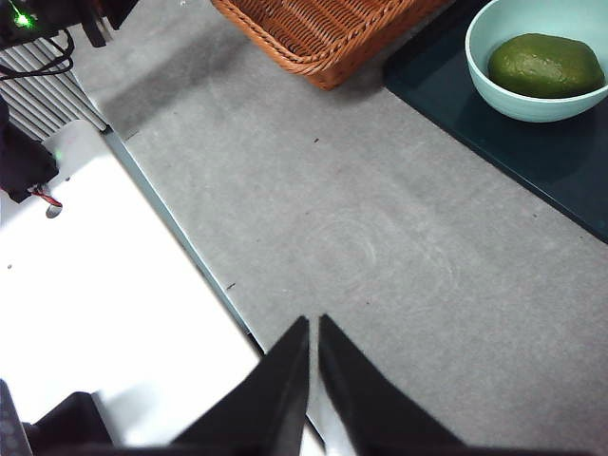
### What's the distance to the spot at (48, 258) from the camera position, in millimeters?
426 mm

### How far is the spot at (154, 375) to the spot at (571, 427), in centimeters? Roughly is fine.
30 cm

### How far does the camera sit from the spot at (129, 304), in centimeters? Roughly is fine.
38 cm

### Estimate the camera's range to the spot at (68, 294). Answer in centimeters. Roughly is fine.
40 cm

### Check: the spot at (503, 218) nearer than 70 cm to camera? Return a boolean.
True

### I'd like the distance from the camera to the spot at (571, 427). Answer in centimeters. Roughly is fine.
27 cm

